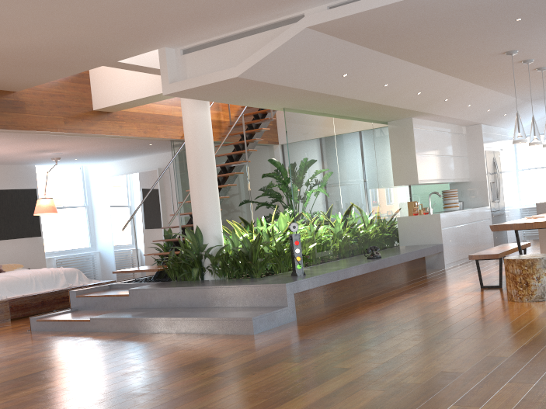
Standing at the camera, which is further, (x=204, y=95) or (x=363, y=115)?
(x=363, y=115)

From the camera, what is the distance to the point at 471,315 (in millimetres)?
5915

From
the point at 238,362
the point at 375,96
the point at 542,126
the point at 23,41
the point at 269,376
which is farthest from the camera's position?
the point at 542,126

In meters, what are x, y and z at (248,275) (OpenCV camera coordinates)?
(-0.30, 0.86, 8.31)

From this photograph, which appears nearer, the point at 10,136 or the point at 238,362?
the point at 238,362

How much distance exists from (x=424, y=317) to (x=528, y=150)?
9.55 meters

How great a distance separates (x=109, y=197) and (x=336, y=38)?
7896 mm

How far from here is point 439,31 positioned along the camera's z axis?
6309 mm

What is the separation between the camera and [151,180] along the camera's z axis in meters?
12.4

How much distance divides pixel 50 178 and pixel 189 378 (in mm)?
9149

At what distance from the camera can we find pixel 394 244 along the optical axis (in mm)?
10369

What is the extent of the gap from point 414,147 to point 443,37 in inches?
151

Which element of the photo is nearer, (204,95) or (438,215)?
(204,95)

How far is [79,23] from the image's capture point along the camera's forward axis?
5.53 m

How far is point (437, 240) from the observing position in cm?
1016

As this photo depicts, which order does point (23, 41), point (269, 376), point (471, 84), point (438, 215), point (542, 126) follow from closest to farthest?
point (269, 376)
point (23, 41)
point (471, 84)
point (438, 215)
point (542, 126)

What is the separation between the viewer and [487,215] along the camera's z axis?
39.6ft

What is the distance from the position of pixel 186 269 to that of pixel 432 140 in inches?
196

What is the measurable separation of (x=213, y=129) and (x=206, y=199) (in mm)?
3099

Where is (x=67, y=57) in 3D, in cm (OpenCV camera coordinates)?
(-194, -139, 651)

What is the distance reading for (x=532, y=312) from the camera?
5779 millimetres

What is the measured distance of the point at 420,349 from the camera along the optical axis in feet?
15.5

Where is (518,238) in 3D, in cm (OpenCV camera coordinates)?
(256, 36, 723)
